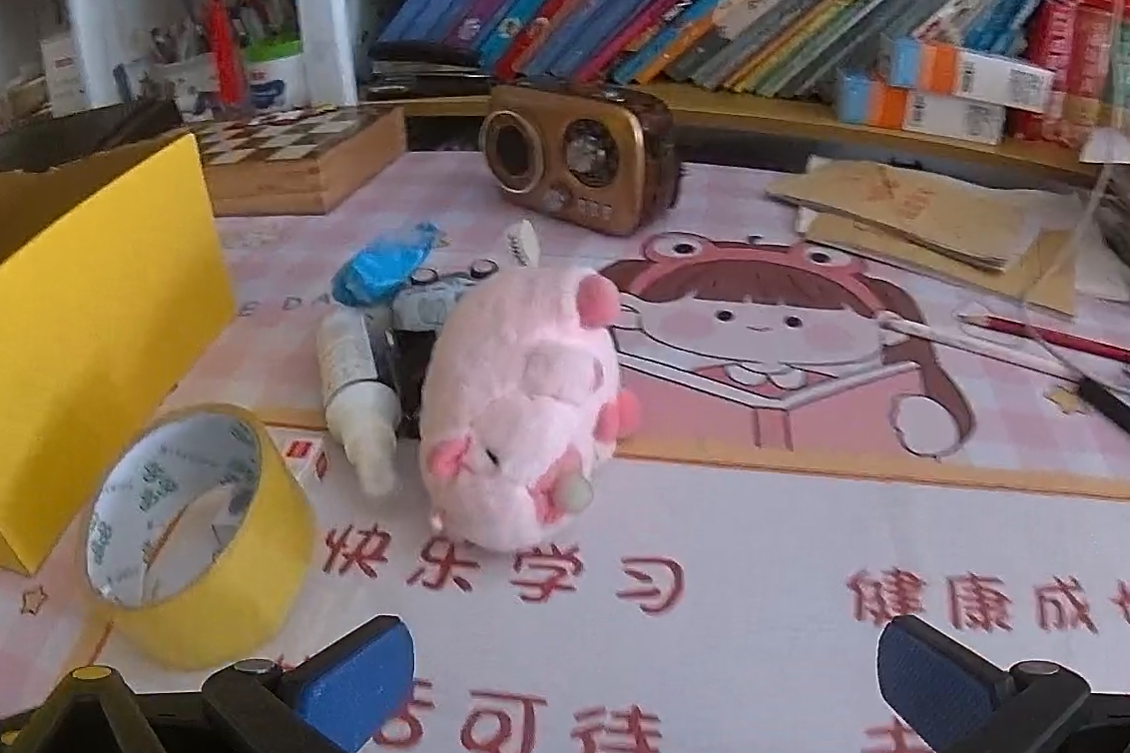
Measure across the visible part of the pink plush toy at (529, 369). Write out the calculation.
Actual size: about 10.1 cm
Edge pixels: (529, 268), (529, 546)
Size in the image = 546 - 268 = 278 px
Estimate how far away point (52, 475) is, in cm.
25.3
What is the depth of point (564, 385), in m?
0.25
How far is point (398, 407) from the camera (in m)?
0.30
